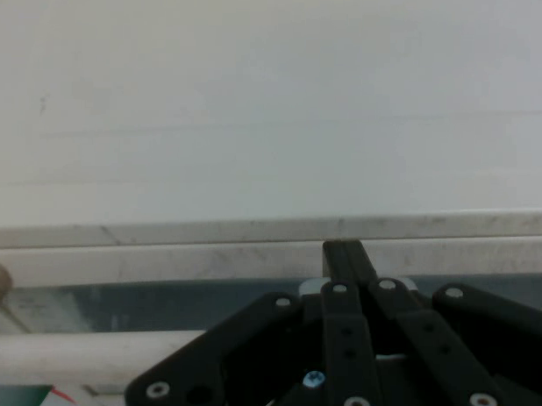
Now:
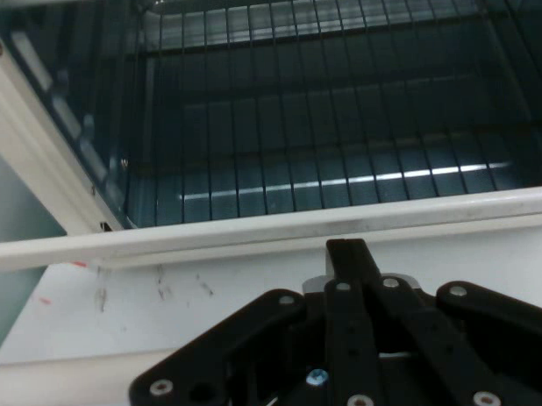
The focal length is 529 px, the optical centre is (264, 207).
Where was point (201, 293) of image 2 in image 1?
out of view
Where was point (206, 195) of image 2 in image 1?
hidden
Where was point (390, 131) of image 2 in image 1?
hidden
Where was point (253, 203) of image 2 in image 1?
hidden
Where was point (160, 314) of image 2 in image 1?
out of view
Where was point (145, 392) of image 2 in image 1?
on the gripper
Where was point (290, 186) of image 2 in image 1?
hidden
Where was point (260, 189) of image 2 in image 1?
hidden
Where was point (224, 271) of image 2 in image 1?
out of view
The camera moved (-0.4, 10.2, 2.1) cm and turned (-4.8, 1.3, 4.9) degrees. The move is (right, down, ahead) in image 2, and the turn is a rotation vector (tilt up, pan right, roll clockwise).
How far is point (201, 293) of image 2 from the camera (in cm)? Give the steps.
Same point in image 1: out of view, so can't triangulate
Depth by eye ≈ 44.9 cm
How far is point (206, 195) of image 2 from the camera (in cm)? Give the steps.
Same point in image 1: hidden, so can't triangulate
Depth by eye ≈ 47.3 cm
